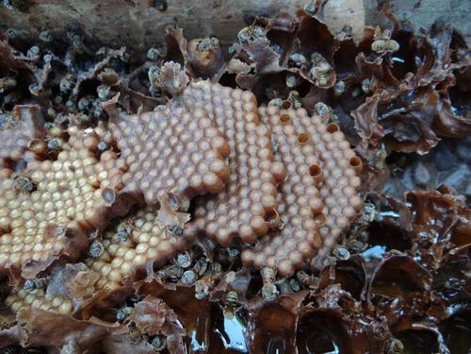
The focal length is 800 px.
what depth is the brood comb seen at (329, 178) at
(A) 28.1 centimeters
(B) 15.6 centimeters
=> (A) 28.1 centimeters
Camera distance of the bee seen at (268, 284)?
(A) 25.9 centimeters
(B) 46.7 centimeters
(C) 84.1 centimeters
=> (A) 25.9 centimeters
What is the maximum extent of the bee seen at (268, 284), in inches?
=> 0.4 inches.
